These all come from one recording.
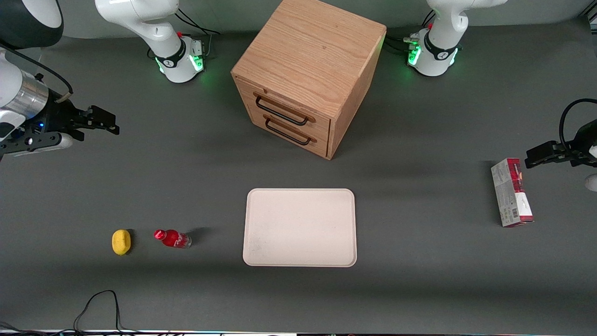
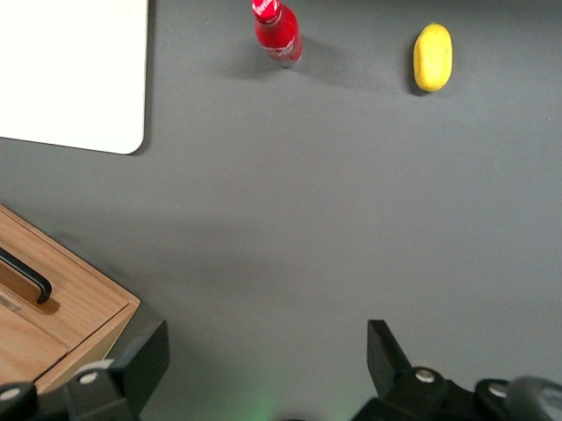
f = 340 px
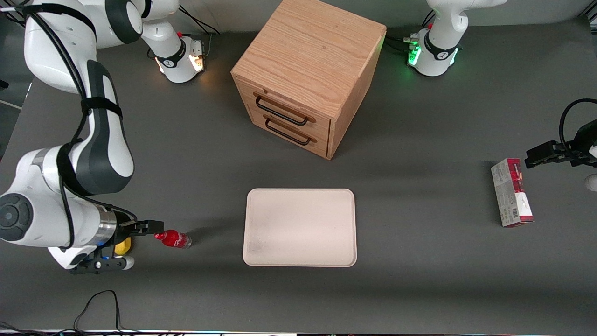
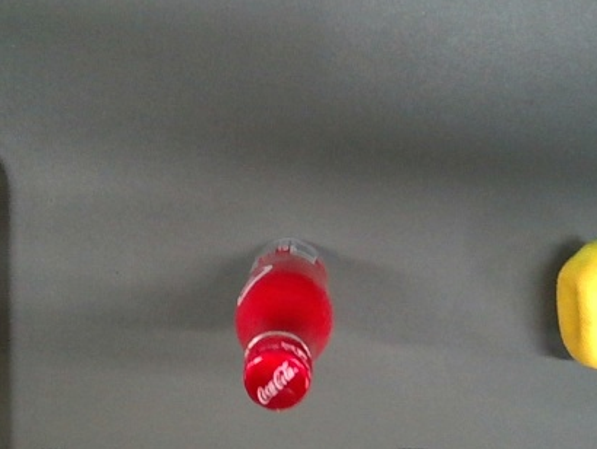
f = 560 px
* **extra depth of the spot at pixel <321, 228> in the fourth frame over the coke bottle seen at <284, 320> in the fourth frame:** 13.3 cm
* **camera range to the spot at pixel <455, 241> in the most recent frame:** 39.5 cm
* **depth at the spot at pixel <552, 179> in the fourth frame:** 39.2 cm
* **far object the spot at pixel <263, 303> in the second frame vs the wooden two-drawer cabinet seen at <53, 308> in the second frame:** The spot at pixel <263, 303> in the second frame
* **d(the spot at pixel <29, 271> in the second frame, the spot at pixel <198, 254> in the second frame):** 23.9 cm
